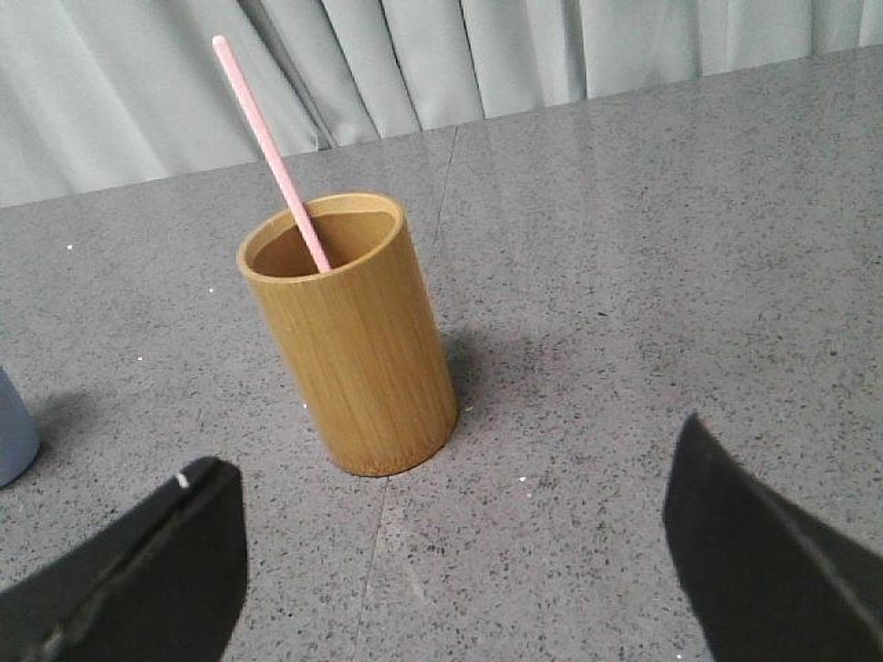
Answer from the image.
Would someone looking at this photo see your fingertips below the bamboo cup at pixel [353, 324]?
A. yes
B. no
A
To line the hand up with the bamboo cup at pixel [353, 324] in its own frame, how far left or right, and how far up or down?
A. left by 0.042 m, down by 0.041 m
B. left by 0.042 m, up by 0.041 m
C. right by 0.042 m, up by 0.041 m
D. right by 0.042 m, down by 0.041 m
A
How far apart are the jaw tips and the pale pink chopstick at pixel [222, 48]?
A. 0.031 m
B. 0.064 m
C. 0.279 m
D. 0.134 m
C
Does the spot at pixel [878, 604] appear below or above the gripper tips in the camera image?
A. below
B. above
A
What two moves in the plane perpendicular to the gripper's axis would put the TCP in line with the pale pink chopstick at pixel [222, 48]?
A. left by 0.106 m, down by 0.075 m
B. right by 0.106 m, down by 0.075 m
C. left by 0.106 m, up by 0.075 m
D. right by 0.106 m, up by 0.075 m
C
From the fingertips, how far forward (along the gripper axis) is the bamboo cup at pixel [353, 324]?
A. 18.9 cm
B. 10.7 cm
A
